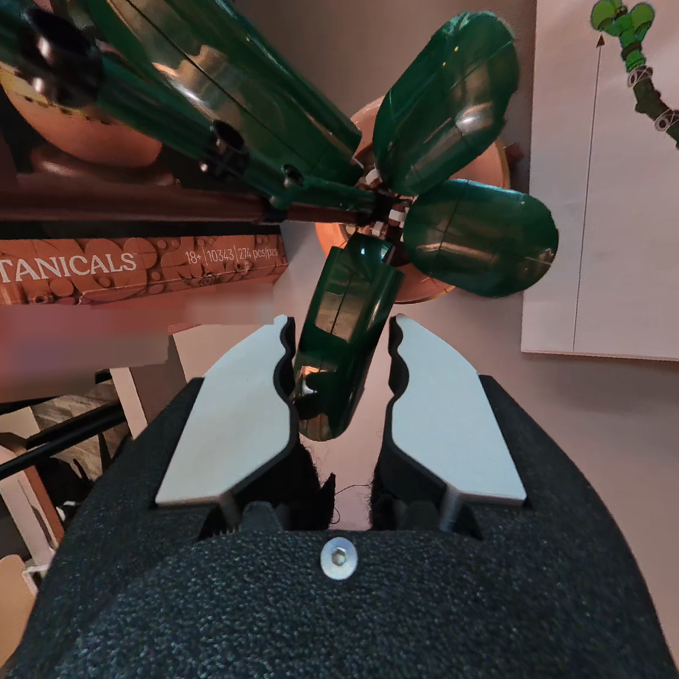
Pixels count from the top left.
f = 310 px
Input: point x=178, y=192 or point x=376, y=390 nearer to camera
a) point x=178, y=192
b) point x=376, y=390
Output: a
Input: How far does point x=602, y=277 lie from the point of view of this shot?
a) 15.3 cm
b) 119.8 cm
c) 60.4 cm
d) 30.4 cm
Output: a
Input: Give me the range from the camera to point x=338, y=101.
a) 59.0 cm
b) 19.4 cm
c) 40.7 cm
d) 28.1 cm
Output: b
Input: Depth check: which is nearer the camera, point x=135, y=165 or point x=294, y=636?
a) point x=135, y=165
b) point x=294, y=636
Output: b
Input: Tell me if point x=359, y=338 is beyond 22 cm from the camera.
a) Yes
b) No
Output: b
